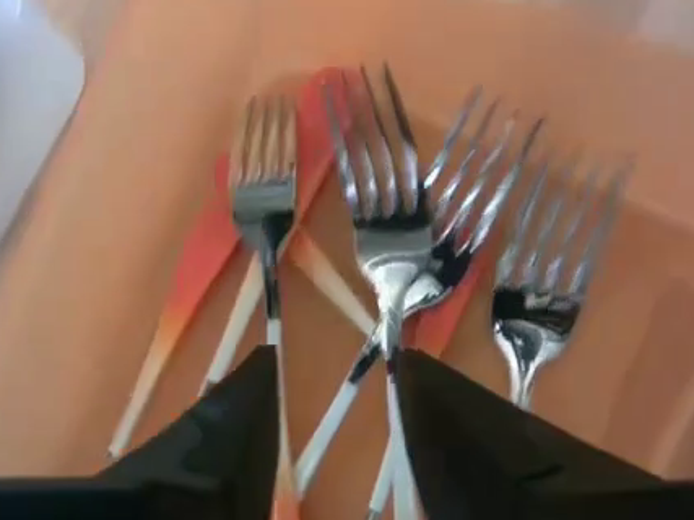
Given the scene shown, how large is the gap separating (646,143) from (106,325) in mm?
190

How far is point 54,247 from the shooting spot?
19.1 cm

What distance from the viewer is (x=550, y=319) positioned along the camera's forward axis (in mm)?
167

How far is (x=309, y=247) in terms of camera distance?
0.18 meters

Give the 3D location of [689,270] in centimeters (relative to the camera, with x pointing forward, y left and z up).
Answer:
(16.6, -10.1, -0.3)

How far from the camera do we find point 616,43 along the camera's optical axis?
0.573 feet

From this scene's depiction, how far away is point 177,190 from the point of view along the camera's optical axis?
0.19 m

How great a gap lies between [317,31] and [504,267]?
102 mm

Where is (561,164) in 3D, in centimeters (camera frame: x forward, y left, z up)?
(17.3, -6.7, 3.0)

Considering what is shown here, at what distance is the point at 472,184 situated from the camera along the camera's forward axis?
0.17 meters

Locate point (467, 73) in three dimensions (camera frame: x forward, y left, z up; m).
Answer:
(0.179, -0.039, 0.061)

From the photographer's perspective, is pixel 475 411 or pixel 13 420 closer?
pixel 475 411

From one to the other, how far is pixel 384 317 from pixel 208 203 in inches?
2.91

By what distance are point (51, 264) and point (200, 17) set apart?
4.26 inches

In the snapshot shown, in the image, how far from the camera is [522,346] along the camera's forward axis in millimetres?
168

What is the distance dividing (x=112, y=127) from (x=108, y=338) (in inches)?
3.12

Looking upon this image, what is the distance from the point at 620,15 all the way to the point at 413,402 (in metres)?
0.15

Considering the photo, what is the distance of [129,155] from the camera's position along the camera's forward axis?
7.48 inches

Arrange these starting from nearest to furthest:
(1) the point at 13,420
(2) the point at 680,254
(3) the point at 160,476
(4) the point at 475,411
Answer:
(3) the point at 160,476
(4) the point at 475,411
(2) the point at 680,254
(1) the point at 13,420

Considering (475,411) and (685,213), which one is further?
(685,213)

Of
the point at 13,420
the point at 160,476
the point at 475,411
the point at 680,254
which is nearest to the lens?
the point at 160,476

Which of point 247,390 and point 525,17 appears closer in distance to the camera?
point 247,390

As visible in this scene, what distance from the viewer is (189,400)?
17.9 cm
